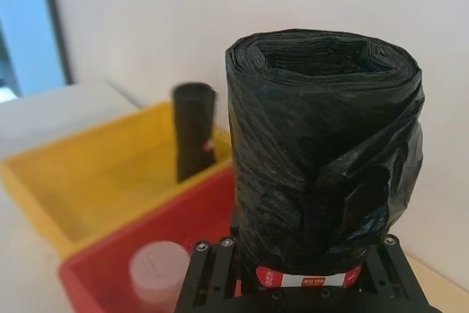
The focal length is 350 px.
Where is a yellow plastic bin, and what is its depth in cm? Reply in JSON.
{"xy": [81, 185], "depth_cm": 46.6}
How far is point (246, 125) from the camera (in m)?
0.090
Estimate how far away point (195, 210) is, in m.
0.411
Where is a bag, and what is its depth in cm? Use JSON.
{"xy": [326, 104], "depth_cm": 7.7}
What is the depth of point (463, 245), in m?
0.322
